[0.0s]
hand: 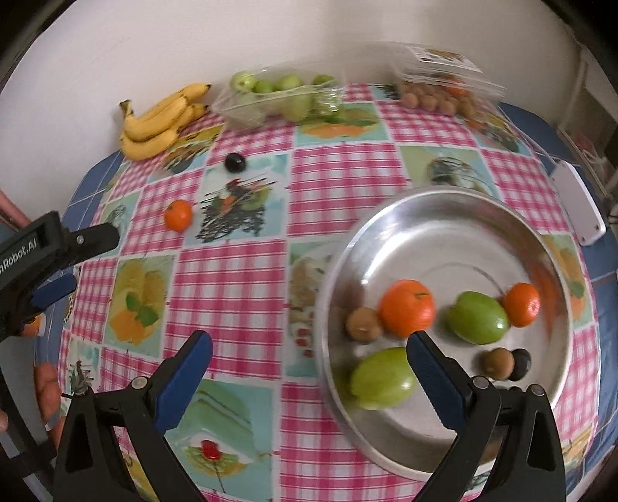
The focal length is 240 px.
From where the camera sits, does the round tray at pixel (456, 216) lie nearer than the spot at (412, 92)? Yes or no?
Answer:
yes
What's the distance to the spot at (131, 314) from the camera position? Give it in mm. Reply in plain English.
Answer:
Measured from the camera, the spot at (131, 314) is 216 mm away.
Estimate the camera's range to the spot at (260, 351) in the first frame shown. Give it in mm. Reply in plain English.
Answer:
Measured from the camera, the spot at (260, 351) in the first frame shown is 181 mm away.
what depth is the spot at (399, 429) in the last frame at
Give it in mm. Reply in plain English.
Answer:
The image puts the spot at (399, 429) in the last frame at a depth of 134 mm.
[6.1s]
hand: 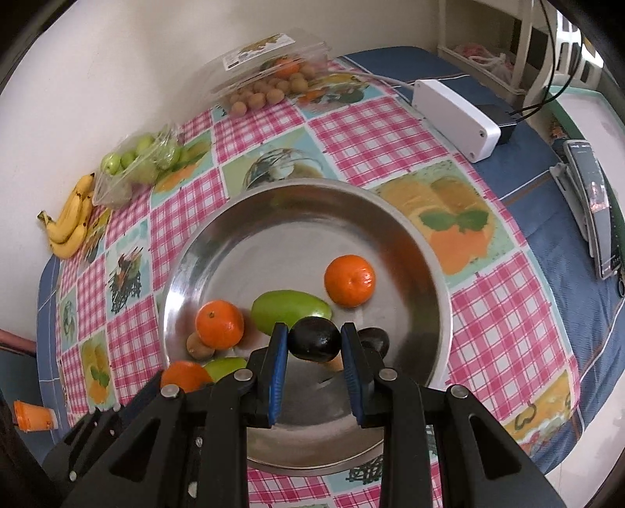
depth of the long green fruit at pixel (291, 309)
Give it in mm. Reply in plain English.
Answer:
The long green fruit at pixel (291, 309) lies at roughly 162 mm from the camera.
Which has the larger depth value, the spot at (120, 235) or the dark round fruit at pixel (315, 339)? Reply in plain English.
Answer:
Ranking the spot at (120, 235) and the dark round fruit at pixel (315, 339) by depth, the farther comes out as the spot at (120, 235).
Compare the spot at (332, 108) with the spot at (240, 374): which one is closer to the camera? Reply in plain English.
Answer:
In the depth comparison of the spot at (332, 108) and the spot at (240, 374), the closer one is the spot at (240, 374).
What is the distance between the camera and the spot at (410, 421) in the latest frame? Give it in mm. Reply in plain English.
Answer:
Measured from the camera, the spot at (410, 421) in the latest frame is 55 mm away.
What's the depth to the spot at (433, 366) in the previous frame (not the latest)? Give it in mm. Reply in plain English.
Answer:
The range from the camera to the spot at (433, 366) in the previous frame (not the latest) is 77 mm.
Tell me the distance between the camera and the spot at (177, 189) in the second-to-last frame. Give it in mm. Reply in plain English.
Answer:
The estimated depth of the spot at (177, 189) in the second-to-last frame from the camera is 281 mm.
